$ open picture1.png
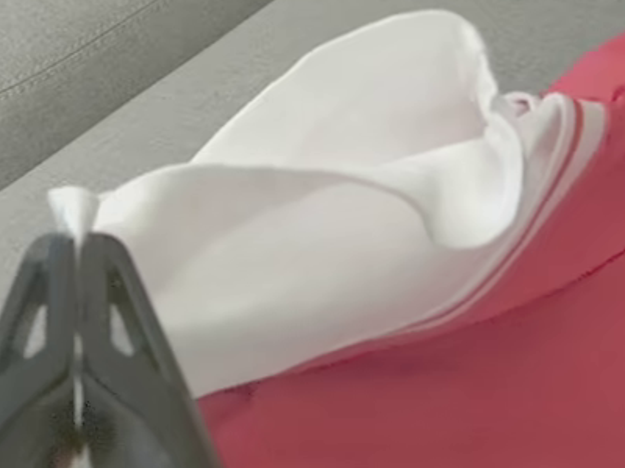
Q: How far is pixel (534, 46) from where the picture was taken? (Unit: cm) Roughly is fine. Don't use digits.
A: Thirty-three centimetres.
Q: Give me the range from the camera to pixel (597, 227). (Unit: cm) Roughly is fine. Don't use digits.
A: Twenty-three centimetres.
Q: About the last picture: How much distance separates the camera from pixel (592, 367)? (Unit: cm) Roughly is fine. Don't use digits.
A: Twenty-one centimetres.
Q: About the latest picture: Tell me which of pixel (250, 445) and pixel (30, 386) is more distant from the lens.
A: Pixel (250, 445).
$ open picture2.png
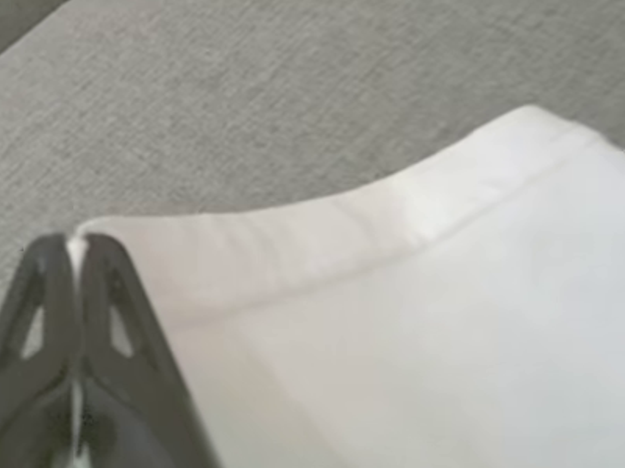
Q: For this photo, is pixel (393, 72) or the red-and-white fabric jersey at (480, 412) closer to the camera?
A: The red-and-white fabric jersey at (480, 412).
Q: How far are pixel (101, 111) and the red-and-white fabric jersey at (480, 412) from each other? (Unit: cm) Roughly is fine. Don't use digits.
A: Twelve centimetres.
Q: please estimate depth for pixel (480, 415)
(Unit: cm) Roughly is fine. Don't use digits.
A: Sixteen centimetres.
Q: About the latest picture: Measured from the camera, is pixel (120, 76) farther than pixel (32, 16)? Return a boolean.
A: False
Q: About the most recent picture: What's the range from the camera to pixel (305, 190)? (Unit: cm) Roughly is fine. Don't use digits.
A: Nineteen centimetres.
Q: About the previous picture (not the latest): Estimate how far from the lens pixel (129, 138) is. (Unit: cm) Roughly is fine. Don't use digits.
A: Thirty-five centimetres.
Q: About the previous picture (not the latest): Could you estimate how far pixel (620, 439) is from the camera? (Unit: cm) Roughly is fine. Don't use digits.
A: Twenty centimetres.
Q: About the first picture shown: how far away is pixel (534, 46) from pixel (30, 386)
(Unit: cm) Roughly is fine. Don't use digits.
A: Thirty centimetres.
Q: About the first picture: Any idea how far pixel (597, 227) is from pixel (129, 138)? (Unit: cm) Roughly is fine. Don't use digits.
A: Twenty centimetres.
